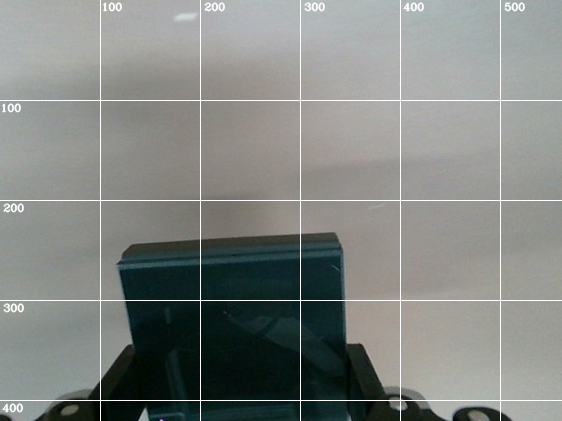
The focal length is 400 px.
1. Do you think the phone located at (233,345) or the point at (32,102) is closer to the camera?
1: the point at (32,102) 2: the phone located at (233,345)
2
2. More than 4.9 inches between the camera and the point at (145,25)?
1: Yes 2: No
1
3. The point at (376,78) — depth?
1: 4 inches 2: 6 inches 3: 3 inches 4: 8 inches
4
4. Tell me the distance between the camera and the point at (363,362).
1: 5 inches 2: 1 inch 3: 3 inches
1
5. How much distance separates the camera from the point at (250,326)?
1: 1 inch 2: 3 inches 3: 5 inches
3
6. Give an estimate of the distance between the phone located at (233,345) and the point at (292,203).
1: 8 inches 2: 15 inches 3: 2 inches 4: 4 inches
4
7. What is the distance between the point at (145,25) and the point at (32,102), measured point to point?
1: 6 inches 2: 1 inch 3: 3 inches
3
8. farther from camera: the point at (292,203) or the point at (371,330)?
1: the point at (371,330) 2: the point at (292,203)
1
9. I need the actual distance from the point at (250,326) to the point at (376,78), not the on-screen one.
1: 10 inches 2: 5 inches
2
